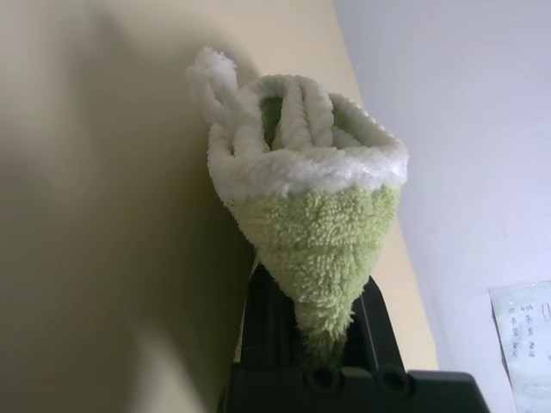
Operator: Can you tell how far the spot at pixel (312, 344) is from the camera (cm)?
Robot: 8.1 cm.
